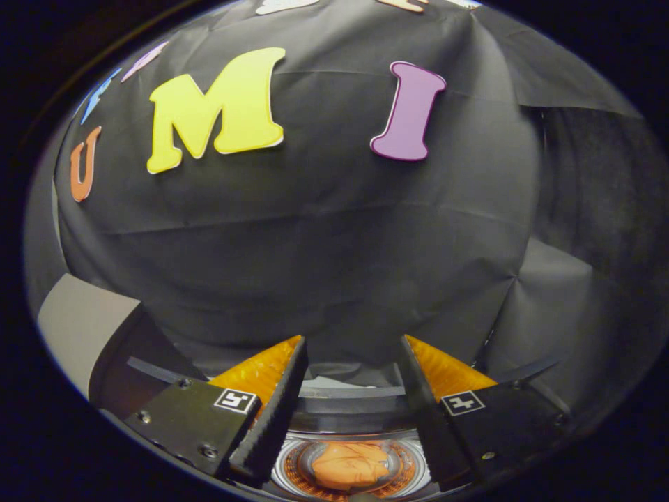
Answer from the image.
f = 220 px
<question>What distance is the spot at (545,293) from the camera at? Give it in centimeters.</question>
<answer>32.0</answer>
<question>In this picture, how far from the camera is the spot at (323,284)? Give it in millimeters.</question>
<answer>462</answer>
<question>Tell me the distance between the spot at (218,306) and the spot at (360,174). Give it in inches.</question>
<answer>18.9</answer>
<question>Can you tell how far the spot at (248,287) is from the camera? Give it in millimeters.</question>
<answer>475</answer>
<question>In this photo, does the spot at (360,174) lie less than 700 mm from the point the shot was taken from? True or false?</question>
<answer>True</answer>
